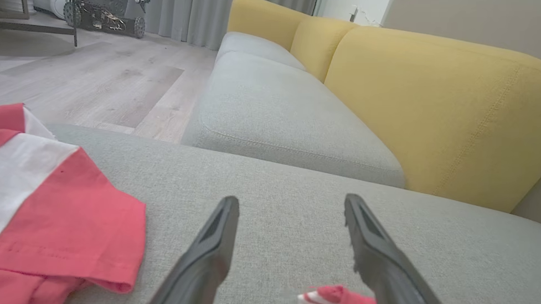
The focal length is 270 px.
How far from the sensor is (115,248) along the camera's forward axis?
192mm

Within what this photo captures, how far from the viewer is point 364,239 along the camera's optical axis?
3.08 inches

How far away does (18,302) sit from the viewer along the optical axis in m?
0.140

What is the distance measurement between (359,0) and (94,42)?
2.109 meters

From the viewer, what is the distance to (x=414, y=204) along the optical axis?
16.54 inches

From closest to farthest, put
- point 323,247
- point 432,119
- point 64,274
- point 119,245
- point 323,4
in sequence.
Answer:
1. point 64,274
2. point 119,245
3. point 323,247
4. point 432,119
5. point 323,4

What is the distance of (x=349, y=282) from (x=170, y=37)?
3.733 metres

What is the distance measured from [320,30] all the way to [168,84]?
1.059 meters

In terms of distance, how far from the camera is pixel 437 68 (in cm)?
73.5

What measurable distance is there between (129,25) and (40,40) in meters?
1.012

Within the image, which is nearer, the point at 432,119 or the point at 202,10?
the point at 432,119

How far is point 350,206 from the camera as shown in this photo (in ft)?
0.312

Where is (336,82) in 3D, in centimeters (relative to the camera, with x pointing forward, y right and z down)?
(140.2, 34.0, -35.4)

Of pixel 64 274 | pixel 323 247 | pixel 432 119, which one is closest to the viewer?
pixel 64 274

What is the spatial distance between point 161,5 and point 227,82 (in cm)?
299.3

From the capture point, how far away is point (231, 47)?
1.710 m

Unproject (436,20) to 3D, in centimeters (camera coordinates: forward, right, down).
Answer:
(125.1, 76.9, -61.2)

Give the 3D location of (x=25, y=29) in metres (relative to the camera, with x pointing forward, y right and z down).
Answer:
(1.801, -1.536, -0.770)

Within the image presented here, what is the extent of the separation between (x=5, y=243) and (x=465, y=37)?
1389 mm

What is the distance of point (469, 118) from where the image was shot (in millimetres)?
593

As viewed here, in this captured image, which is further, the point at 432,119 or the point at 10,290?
the point at 432,119

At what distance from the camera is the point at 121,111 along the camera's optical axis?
1313mm
